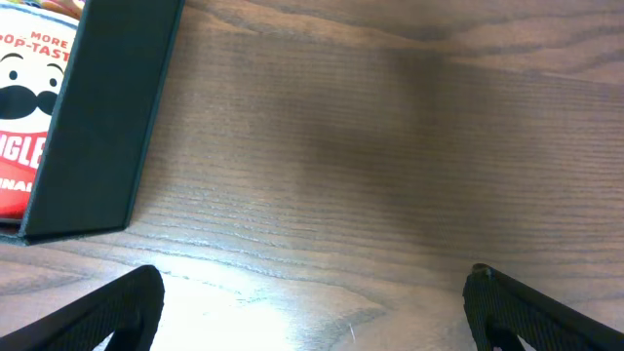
**Is the box at 85,186 on the gripper's right or left side?**
left

**Advance the TCP 0.1 meters along its approach direction: would it remain short of the box at 85,186?**
no

